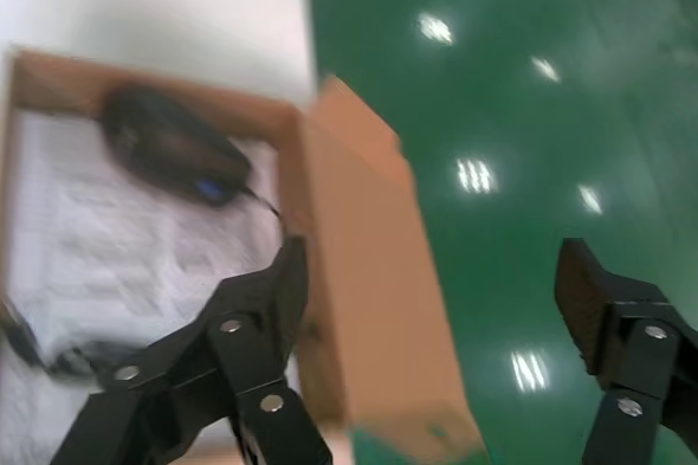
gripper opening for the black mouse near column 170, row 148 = 5.4 centimetres.
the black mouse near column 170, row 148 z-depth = 31.7 centimetres.
